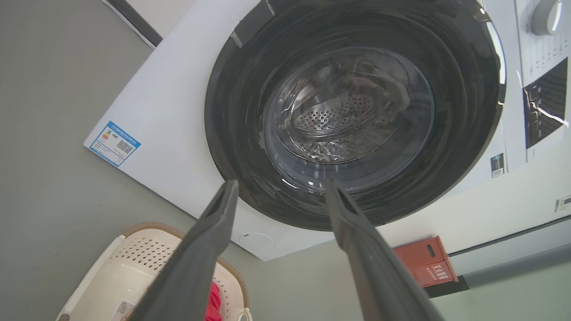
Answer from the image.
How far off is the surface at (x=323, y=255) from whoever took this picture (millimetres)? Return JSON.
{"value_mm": 1031}
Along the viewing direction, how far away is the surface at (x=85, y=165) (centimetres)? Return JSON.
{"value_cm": 44.8}
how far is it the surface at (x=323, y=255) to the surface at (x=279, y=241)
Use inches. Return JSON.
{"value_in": 19.4}
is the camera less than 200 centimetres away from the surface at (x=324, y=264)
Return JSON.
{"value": true}
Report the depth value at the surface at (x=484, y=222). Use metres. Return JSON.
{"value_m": 1.176}
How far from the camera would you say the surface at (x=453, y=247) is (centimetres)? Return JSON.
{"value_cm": 134.7}
